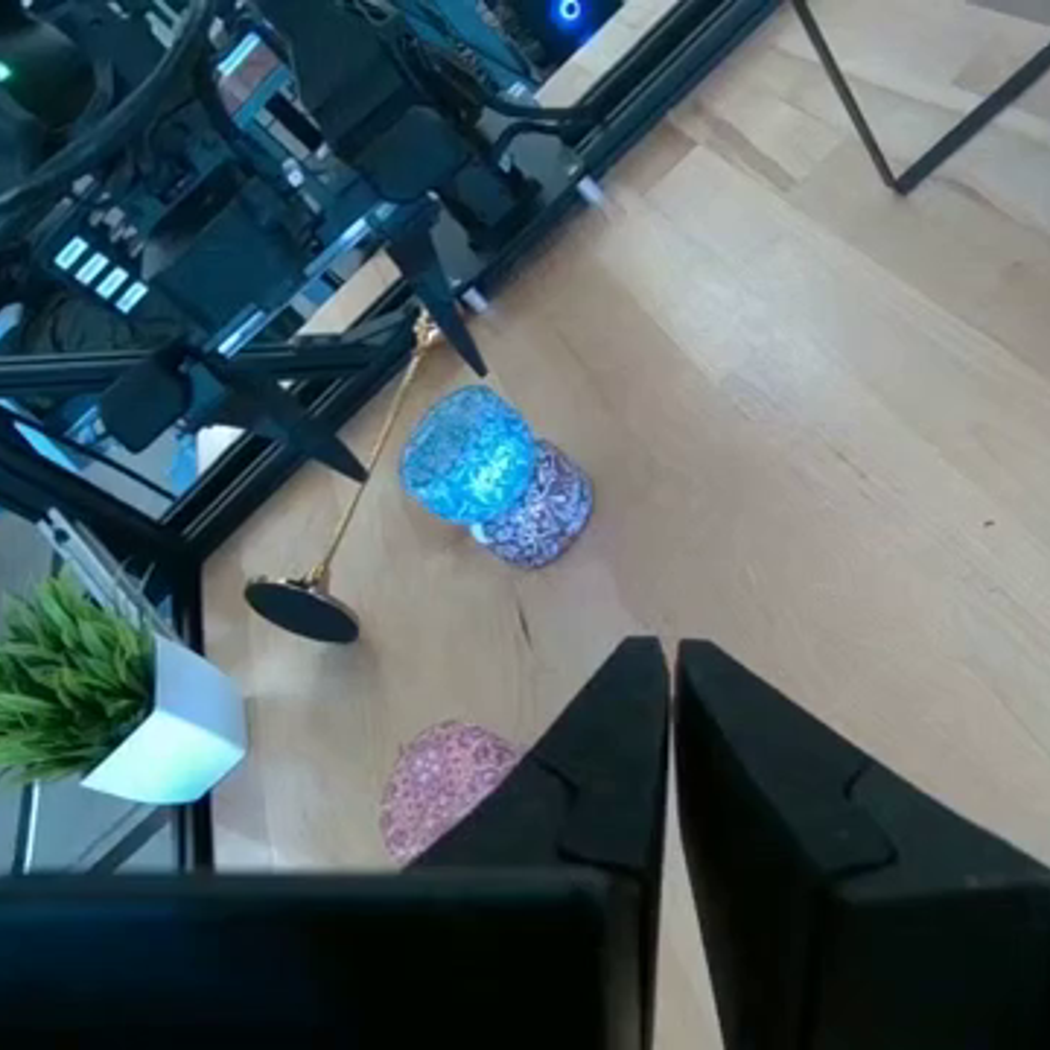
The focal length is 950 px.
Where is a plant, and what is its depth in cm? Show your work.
Location: (39, 698)
Edge pixels: (3, 625), (89, 770)
Span in the image = √((89 - 3)² + (770 - 625)²) = 169 px
Actual span ≈ 8.8 cm
Distance from the camera = focal length × actual span / span in the image = 950 × 8.8 / 169 = 49.5 cm
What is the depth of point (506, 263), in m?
0.651
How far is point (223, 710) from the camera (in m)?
0.553
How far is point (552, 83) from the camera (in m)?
0.772
